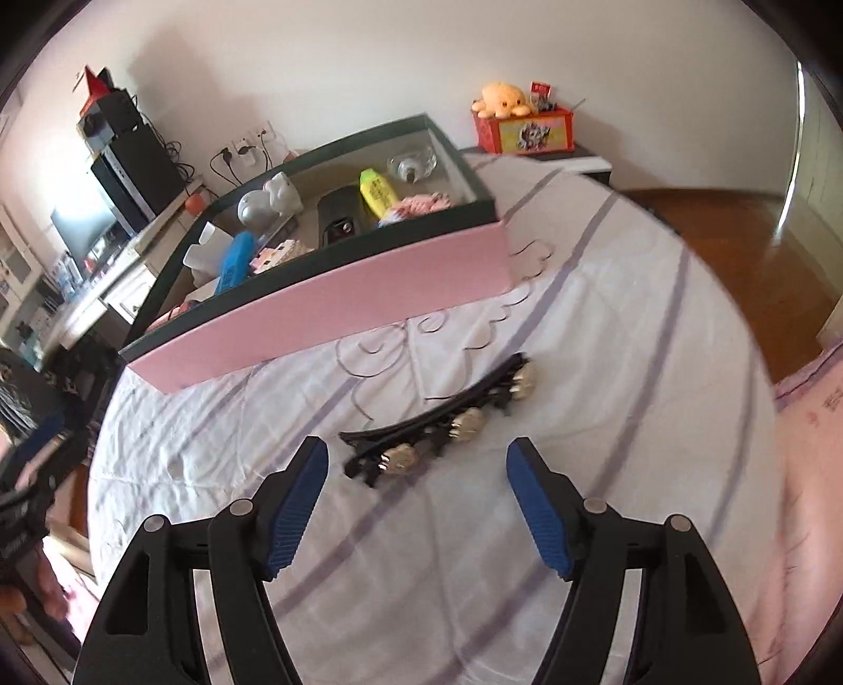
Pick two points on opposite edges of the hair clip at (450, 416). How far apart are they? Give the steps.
Real span: about 9.0 cm
Opposite edges: (343, 466), (533, 379)
Apparent span = sqrt((533 - 343)^2 + (466 - 379)^2) = 209 px
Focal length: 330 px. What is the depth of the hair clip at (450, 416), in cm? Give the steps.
Depth = focal length * real span / apparent span = 330 * 9.0 / 209 = 14.2 cm
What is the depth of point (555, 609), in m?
0.08
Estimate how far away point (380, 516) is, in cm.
12.4
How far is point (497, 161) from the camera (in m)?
0.27
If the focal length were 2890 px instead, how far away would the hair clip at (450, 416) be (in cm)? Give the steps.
Depth = focal length * real span / apparent span = 2890 * 9.0 / 209 = 124.4 cm
